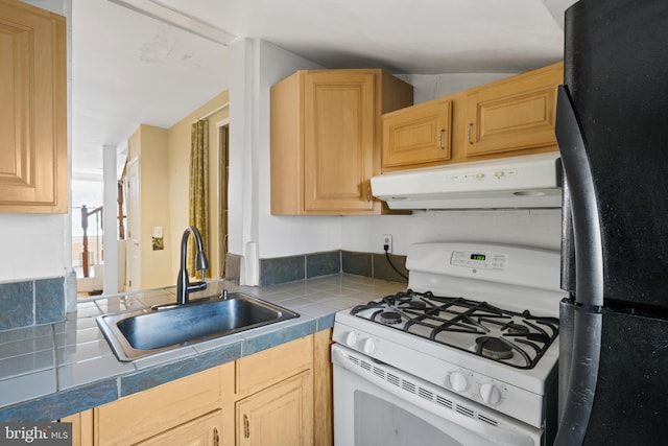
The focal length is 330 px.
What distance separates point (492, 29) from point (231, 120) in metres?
1.42

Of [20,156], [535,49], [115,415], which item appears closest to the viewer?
[115,415]

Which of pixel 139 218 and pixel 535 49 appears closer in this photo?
pixel 535 49

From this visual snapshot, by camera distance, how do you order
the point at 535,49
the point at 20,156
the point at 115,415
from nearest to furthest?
the point at 115,415 < the point at 20,156 < the point at 535,49

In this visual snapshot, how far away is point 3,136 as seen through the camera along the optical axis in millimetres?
1042

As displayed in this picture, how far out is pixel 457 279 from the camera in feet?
5.38

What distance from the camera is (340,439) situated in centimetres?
140

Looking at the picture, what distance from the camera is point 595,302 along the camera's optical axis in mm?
555

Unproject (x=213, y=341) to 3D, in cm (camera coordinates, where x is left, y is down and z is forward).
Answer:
(40, 40, 111)

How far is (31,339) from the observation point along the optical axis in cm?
111

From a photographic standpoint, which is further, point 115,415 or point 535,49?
point 535,49

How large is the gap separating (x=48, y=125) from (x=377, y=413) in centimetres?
156

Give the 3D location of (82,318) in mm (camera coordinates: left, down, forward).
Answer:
(1004, 380, 1324)

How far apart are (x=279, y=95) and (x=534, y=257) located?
1508 millimetres

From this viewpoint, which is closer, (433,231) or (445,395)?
(445,395)

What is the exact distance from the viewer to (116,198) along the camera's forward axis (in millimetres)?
4492

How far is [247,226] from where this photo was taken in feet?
6.22

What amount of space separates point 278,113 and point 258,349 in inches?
49.8

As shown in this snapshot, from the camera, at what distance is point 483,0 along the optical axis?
1.13 m

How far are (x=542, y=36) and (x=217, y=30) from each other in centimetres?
151

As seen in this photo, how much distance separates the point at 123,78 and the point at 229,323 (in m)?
2.06

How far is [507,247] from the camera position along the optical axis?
1507 mm

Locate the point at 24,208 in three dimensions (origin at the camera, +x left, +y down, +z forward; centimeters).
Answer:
(101, -5, 108)
